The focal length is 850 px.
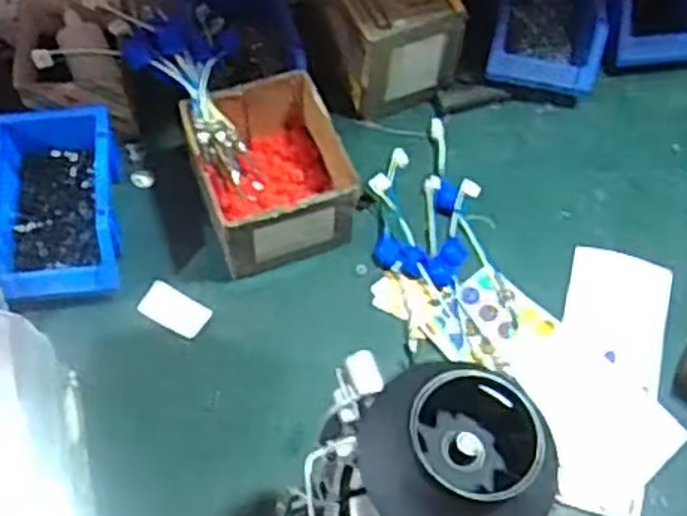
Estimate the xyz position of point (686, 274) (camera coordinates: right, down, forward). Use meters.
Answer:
(0.341, 0.017, 0.853)

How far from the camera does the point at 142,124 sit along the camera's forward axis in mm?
893

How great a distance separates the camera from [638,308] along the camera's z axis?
83.1 centimetres

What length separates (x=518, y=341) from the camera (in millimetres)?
817

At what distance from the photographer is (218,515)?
72.8cm

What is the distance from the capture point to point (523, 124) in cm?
93.8

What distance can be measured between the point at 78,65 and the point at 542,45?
52.4cm

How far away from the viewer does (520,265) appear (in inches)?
34.05

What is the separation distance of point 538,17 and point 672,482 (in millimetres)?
547

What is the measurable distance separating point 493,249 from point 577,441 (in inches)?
8.39

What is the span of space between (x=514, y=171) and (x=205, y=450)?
436 mm

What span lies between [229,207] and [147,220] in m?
0.100

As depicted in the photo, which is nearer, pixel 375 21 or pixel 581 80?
pixel 375 21

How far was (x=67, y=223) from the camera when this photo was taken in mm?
845

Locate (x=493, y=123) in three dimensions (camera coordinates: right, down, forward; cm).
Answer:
(16.3, -14.5, 93.5)

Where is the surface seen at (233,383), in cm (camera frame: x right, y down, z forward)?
(-10.3, 11.8, 78.9)

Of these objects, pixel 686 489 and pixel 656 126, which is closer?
pixel 686 489

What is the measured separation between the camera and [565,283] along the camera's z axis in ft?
2.776

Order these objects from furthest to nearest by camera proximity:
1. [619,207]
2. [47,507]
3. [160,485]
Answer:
[619,207] > [160,485] > [47,507]

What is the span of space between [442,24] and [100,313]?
43.8 cm

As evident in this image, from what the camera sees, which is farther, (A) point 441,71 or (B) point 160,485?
(A) point 441,71

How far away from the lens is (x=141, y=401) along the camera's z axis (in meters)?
0.773

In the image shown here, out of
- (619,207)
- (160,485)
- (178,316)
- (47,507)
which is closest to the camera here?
(47,507)
